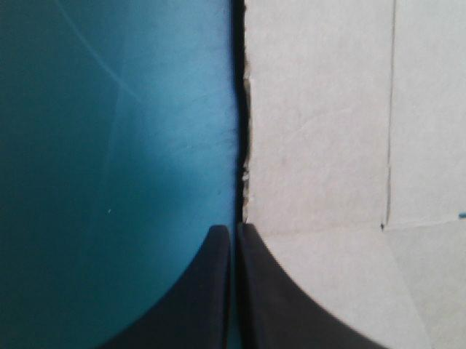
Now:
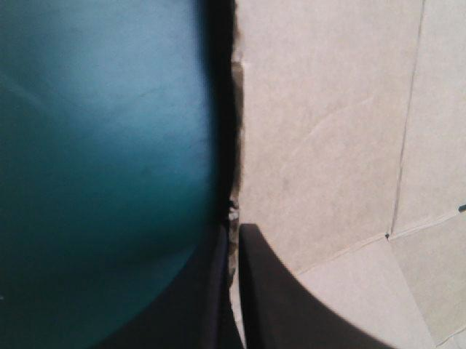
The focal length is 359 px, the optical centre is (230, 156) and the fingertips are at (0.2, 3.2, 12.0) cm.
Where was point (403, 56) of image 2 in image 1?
[377, 79]
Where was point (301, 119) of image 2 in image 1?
[292, 118]
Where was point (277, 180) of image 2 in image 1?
[277, 158]
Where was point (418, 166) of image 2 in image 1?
[407, 170]
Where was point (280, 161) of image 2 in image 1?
[278, 145]
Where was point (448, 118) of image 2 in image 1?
[433, 133]
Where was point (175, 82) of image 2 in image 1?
[214, 93]
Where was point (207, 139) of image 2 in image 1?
[233, 129]
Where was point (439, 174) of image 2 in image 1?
[431, 180]
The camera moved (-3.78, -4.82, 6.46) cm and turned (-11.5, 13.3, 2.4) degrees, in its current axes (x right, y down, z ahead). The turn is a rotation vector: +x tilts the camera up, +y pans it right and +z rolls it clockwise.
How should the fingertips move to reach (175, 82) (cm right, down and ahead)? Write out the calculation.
Same point in image 1: (214, 93)
Lens distortion: small
Without the rotation = (214, 93) rotated by (11.5, -13.3, -2.4) degrees = (120, 13)
Shift in y = 13 − 82 = -69 px
Pixels from centre = 13 − 156 = -143 px
Depth = (focal length × move down − pixels from centre × move ahead) ÷ shift = (359 × (-4.82) − (-143) × 6.46) ÷ (-69) = (-1730.38 − (-923.78)) ÷ (-69) = -806.6 ÷ (-69) = 11.7 cm
Right of the camera = (x − centre x) × depth ÷ focal length = (175 − 230) × 11.7 ÷ 359 = -1.8 cm
Down from the camera = (y − centre y) × depth ÷ focal length = (82 − 156) × 11.7 ÷ 359 = -2.4 cm
Offset = (right, down, depth) − fingertips = (-1.8, -2.4, 11.7) − (0.2, 3.2, 12.0) = (-2.0, -5.6, -0.3) cm
Between the fingers? no
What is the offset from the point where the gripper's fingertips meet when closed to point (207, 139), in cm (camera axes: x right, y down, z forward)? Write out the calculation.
Same point in image 1: (233, 129)
Lens distortion: small
Without the rotation = (233, 129) rotated by (11.5, -13.3, -2.4) degrees = (144, 54)
Shift in y = 54 − 139 = -85 px
Pixels from centre = 54 − 156 = -102 px
Depth = (focal length × move down − pixels from centre × move ahead) ÷ shift = (359 × (-4.82) − (-102) × 6.46) ÷ (-85) = (-1730.38 − (-658.92)) ÷ (-85) = -1071.46 ÷ (-85) = 12.6 cm
Right of the camera = (x − centre x) × depth ÷ focal length = (207 − 230) × 12.6 ÷ 359 = -0.8 cm
Down from the camera = (y − centre y) × depth ÷ focal length = (139 − 156) × 12.6 ÷ 359 = -0.6 cm
Offset = (right, down, depth) − fingertips = (-0.8, -0.6, 12.6) − (0.2, 3.2, 12.0) = (-1.0, -3.8, 0.6) cm
Between the fingers? no
